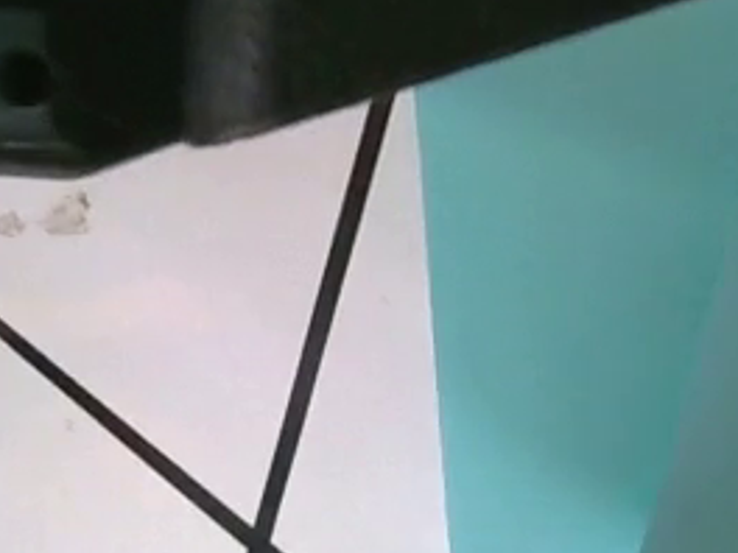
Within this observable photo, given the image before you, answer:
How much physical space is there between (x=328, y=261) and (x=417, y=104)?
2.6 cm

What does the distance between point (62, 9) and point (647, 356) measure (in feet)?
0.281

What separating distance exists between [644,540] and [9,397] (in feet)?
0.450

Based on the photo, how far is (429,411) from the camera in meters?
0.145

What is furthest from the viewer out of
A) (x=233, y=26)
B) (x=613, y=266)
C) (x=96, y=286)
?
(x=96, y=286)

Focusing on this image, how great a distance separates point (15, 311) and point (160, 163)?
0.178 ft

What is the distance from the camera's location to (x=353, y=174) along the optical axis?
0.152m

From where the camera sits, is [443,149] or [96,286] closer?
[443,149]

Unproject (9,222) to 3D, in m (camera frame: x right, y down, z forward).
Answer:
(-0.070, -0.011, 0.212)

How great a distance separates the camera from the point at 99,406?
0.195 m

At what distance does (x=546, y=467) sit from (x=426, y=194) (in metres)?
0.038

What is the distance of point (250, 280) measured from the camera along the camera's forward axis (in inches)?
6.57

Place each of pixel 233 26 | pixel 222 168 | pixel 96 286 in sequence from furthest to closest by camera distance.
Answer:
1. pixel 96 286
2. pixel 222 168
3. pixel 233 26

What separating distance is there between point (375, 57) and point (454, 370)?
0.093 metres

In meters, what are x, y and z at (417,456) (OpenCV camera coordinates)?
(0.006, 0.024, 0.147)

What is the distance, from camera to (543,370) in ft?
0.439

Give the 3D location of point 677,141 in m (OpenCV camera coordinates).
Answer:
(0.033, -0.014, 0.122)

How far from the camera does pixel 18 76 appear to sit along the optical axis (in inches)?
2.25

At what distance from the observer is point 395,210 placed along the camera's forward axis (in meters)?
0.147

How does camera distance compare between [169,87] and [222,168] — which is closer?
[169,87]

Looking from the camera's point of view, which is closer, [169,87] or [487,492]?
[169,87]

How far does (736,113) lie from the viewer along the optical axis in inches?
4.62

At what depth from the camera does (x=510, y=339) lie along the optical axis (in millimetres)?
137
